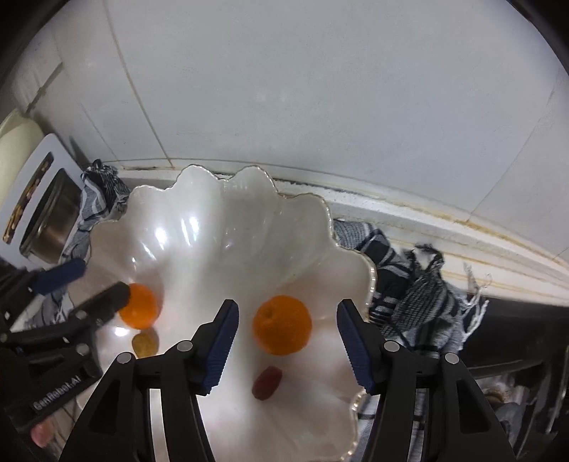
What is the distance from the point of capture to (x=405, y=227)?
0.203 m

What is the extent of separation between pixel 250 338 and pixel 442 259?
0.204m

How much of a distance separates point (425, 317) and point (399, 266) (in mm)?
56

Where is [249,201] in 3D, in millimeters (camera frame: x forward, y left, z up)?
(191, 34, 38)

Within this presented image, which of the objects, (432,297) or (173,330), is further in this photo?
(173,330)

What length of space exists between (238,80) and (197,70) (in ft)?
0.116

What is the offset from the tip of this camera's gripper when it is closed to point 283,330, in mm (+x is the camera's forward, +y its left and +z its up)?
(15, 4, -24)

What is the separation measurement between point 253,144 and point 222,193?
53 mm

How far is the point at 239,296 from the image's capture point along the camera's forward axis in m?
0.195

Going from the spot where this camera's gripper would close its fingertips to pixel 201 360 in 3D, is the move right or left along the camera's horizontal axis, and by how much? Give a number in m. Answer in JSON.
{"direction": "left", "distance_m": 0.033}

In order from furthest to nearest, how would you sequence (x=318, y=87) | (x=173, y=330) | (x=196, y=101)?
(x=173, y=330)
(x=196, y=101)
(x=318, y=87)

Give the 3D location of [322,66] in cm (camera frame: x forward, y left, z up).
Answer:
(10.2, -2.2, 11.1)

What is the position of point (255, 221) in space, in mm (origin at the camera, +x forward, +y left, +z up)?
(197, 29, 21)

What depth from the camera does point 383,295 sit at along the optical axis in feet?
0.588

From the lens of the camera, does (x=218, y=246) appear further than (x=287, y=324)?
Yes

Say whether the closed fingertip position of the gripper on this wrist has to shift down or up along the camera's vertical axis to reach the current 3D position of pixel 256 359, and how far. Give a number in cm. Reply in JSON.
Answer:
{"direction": "down", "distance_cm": 6.2}

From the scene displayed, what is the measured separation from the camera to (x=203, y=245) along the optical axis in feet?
0.680

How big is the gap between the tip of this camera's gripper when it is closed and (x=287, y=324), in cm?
2.6

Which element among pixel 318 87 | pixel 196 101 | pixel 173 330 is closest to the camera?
pixel 318 87

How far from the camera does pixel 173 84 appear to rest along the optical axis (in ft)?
0.410

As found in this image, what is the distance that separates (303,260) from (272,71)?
0.490ft

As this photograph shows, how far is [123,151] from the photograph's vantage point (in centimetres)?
20.8

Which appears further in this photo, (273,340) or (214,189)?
(214,189)

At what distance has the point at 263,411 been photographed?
14.5 cm

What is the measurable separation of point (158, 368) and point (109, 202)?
0.943 feet

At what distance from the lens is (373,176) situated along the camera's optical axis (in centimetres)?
17.7

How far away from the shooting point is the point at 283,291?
19.3 cm
